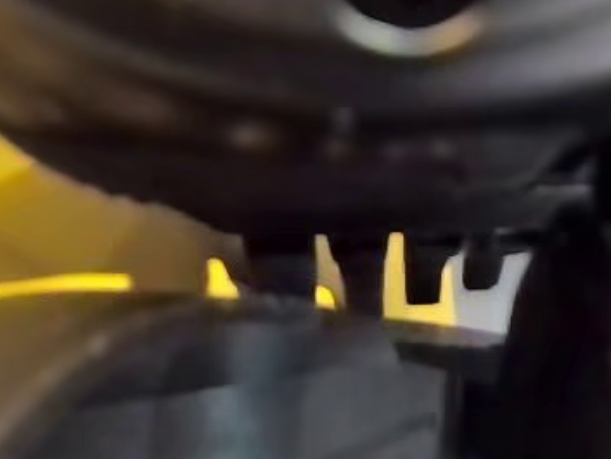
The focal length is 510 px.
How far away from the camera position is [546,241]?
0.056m

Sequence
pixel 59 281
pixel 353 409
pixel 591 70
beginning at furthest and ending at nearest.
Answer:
pixel 59 281, pixel 353 409, pixel 591 70

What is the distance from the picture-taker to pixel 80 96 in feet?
0.179

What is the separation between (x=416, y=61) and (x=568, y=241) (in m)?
0.024

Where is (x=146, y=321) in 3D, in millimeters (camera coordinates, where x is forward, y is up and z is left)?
(78, -13, 23)

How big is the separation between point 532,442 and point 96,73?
0.057 metres

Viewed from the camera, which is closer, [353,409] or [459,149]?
[459,149]

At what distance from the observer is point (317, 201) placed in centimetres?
6.3

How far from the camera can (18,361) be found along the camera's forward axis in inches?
3.54

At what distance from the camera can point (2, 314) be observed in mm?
74

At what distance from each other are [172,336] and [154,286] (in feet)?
0.150

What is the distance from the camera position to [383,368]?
0.271ft

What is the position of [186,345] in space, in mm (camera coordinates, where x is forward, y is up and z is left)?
(97, -21, 22)

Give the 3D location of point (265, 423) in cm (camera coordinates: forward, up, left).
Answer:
(10.3, -3.9, 0.8)

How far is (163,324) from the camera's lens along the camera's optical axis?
0.093 metres

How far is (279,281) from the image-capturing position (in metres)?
0.093

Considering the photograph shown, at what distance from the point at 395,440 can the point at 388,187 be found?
0.047 metres

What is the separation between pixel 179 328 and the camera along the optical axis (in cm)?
9.7

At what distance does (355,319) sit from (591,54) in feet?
0.201

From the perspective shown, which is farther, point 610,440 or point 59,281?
point 59,281

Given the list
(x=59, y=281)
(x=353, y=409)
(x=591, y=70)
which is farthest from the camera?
(x=59, y=281)

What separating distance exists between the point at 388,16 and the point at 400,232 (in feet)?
0.118

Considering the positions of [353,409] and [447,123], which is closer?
[447,123]
